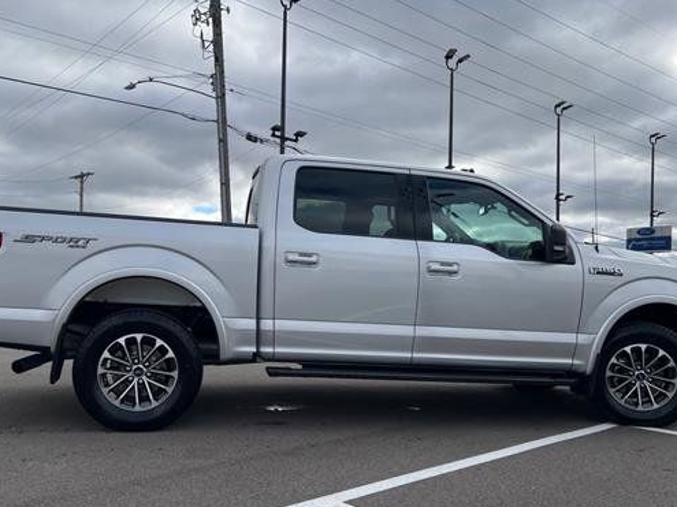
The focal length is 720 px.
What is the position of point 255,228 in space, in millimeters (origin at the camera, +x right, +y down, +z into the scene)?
(-658, -193, 5672)

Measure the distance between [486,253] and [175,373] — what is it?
2.65m

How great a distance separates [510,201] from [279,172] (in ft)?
6.40

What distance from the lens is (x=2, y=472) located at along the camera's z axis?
14.7 ft

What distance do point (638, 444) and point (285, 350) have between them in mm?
2826

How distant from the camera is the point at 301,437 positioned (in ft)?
18.1

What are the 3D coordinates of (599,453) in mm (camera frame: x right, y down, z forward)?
(1917, 1466, 5269)

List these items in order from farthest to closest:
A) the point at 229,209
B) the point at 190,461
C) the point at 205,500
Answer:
the point at 229,209, the point at 190,461, the point at 205,500

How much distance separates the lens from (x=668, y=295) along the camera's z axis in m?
6.14

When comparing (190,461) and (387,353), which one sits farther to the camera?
(387,353)

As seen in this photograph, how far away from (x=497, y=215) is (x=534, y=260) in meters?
0.49

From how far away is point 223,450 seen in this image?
5.08m

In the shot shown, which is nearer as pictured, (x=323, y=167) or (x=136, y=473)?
(x=136, y=473)

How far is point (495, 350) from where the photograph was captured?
586cm

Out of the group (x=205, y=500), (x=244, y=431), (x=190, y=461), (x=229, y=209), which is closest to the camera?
(x=205, y=500)

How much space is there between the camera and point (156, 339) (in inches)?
214

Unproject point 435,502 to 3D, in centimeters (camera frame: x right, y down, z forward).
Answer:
(55, 142, 405)

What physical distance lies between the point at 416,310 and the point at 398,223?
2.40 ft

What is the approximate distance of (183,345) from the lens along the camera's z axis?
214 inches

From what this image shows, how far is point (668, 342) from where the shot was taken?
6094mm

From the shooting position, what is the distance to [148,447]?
5.09m

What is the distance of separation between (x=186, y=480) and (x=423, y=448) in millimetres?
1791

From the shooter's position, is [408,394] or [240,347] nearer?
[240,347]
